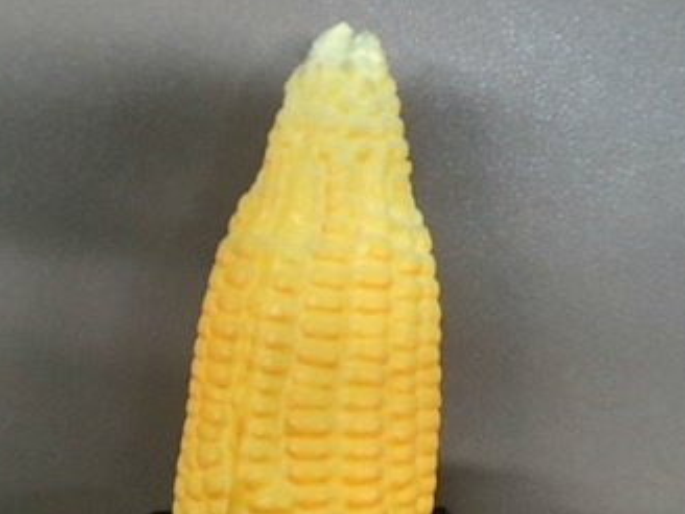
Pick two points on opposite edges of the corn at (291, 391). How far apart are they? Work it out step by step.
Real size ≈ 4.1 cm
Opposite edges: (191, 382), (438, 405)
Size in the image = √((438 − 191)² + (405 − 382)²) = 248 px
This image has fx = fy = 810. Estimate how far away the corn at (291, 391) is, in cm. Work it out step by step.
Distance from the camera = focal length × real size ÷ size in the image = 810 × 4.1 ÷ 248 = 13.4 cm
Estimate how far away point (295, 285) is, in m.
0.124
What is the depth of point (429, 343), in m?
0.132
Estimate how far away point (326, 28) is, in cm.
14.7
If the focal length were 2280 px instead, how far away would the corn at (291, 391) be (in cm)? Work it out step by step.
Distance from the camera = focal length × real size ÷ size in the image = 2280 × 4.1 ÷ 248 = 37.7 cm
